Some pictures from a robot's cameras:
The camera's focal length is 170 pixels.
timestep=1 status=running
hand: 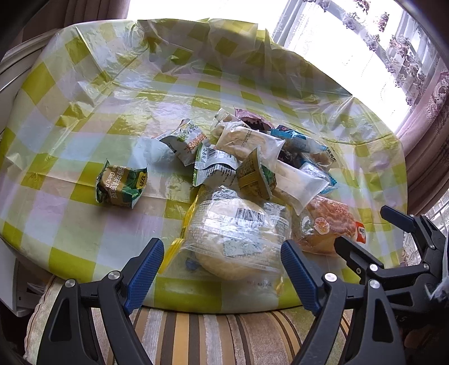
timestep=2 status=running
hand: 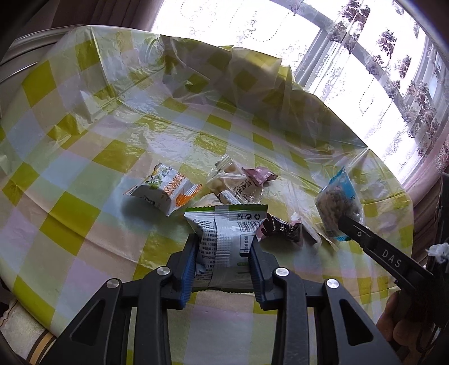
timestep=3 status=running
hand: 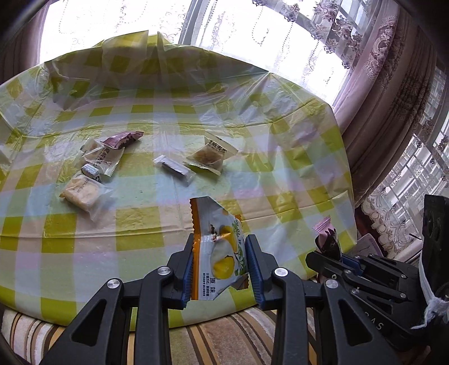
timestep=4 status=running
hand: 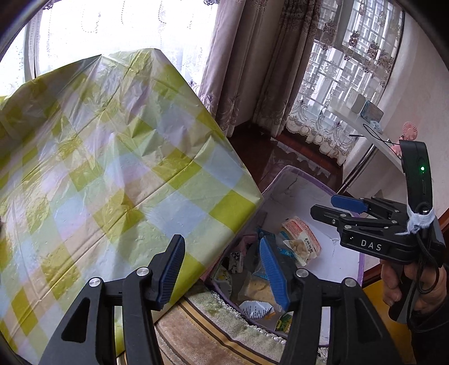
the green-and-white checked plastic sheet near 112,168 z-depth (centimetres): 22.6
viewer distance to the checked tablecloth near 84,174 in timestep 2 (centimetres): 15.6
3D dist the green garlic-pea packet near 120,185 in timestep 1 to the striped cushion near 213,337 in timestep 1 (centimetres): 15.5
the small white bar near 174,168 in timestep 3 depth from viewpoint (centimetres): 24.4
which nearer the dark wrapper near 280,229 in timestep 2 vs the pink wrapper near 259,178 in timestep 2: dark wrapper
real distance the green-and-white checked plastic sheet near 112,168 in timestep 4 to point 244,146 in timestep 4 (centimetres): 144.7
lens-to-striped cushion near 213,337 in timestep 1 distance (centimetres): 10.1
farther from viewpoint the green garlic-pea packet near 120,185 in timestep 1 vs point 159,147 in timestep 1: point 159,147 in timestep 1
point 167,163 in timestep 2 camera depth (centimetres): 22.0
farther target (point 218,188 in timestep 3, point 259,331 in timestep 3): point 218,188 in timestep 3
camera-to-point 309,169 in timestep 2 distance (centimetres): 40.2
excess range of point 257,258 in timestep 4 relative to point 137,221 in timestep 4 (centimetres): 9.9
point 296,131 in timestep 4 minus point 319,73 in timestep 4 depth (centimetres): 43.1
